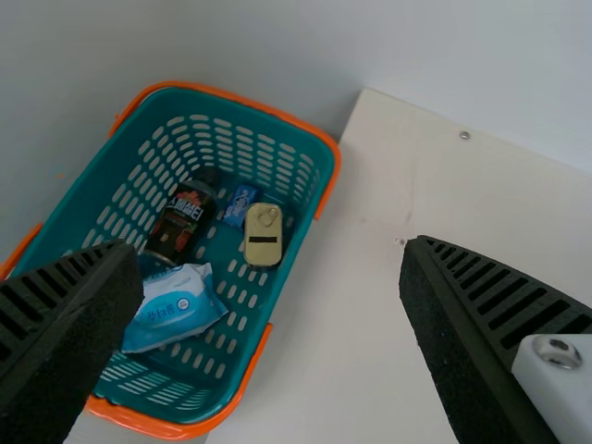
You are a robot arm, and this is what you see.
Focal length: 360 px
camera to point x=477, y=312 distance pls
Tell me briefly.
Around 0.080 m.
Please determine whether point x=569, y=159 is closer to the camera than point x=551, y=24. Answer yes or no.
no
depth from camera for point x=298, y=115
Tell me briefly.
0.680 m, roughly.
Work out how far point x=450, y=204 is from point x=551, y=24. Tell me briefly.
About 0.229 m, straight-line.
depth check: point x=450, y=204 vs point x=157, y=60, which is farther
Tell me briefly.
I think point x=157, y=60.
